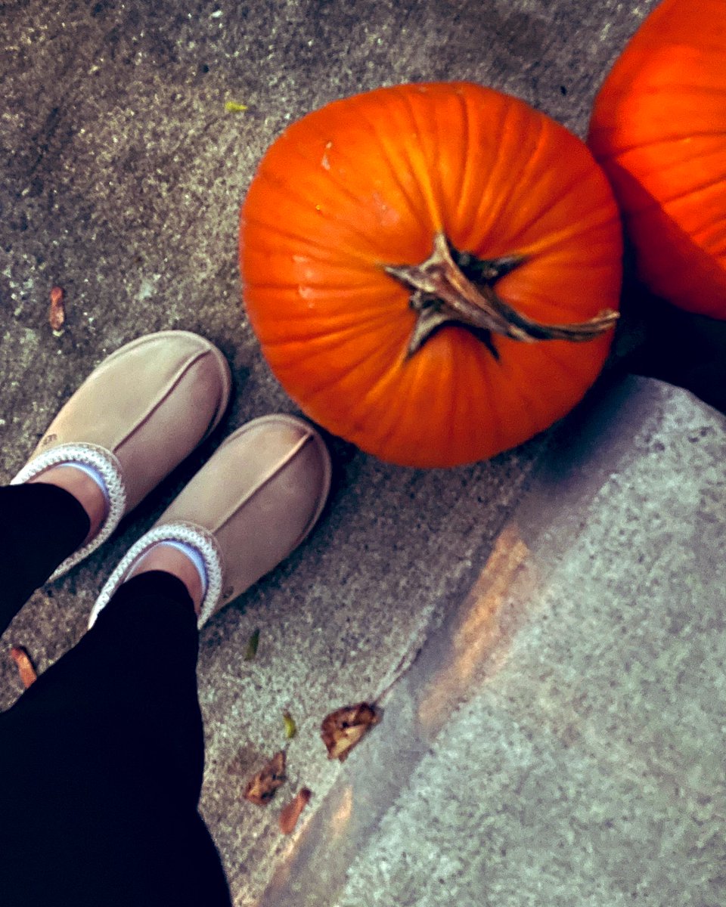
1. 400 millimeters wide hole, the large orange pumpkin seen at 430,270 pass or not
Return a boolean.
True
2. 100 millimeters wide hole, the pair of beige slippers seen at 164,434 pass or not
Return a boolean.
False
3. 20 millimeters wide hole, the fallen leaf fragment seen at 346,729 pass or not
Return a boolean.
False
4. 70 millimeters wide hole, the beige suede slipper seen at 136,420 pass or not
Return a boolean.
False
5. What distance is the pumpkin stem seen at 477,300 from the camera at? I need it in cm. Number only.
57.8
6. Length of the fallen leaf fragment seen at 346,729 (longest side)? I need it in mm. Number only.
51
